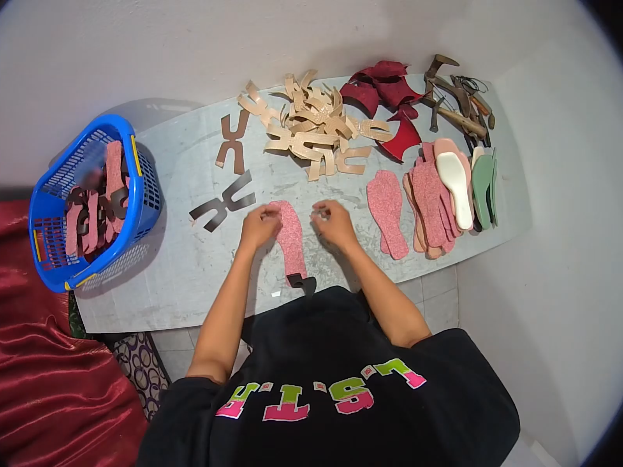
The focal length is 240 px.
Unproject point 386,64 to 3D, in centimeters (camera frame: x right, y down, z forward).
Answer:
(22.7, -48.7, 54.5)

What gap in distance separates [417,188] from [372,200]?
0.14 m

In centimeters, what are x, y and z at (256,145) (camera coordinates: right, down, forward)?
(-15.4, -25.3, 64.6)

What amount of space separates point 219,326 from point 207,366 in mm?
93

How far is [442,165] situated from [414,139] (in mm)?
129

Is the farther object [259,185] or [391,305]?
[259,185]

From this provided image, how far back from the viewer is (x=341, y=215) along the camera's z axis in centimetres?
55.1

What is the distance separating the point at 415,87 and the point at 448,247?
0.55 meters

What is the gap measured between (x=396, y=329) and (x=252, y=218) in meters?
0.38

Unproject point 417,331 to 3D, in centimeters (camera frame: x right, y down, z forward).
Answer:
(19.2, 17.4, 37.5)

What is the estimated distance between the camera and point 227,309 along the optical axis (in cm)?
42.1

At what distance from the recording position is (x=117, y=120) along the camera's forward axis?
1.403 ft

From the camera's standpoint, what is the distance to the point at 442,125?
66.7cm

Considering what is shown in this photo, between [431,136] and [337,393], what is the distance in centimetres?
77.9

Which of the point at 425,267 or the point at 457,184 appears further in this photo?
the point at 425,267

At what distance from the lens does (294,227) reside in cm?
65.3

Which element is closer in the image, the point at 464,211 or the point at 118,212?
the point at 118,212

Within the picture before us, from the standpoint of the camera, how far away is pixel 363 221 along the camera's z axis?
26.31 inches

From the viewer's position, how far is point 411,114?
2.111 ft

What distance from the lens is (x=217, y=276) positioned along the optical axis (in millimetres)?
652

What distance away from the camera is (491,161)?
0.58m
